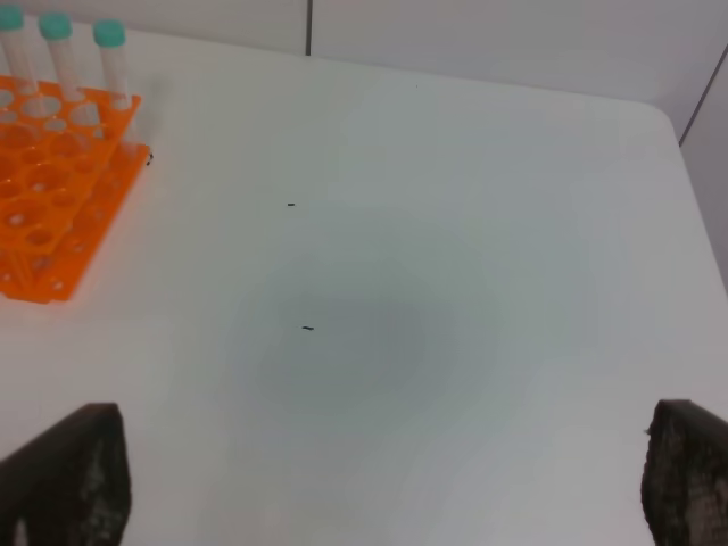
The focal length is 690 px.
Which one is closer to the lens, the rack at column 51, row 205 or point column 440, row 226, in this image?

the rack at column 51, row 205

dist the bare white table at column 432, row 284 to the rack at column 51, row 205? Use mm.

about 268 millimetres

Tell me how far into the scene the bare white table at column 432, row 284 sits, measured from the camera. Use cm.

about 51 centimetres

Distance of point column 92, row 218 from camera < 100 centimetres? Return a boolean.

true

